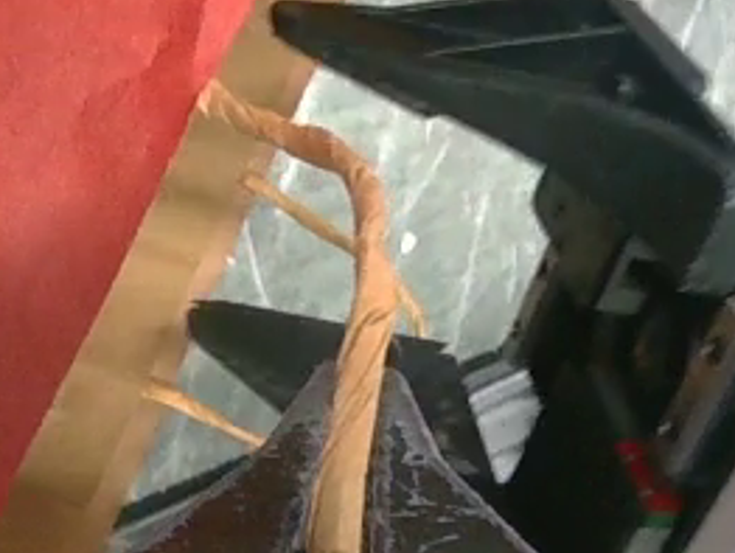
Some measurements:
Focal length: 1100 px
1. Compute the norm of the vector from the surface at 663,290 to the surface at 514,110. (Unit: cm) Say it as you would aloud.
six centimetres
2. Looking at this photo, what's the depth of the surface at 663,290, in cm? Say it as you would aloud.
twenty-four centimetres
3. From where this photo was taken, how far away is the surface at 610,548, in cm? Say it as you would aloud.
twenty-two centimetres
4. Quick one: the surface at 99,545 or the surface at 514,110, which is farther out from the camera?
the surface at 99,545
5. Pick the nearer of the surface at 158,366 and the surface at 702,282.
the surface at 702,282
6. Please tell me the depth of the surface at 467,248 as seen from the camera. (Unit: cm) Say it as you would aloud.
fifty-seven centimetres
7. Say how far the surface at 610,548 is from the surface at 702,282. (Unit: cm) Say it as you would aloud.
six centimetres
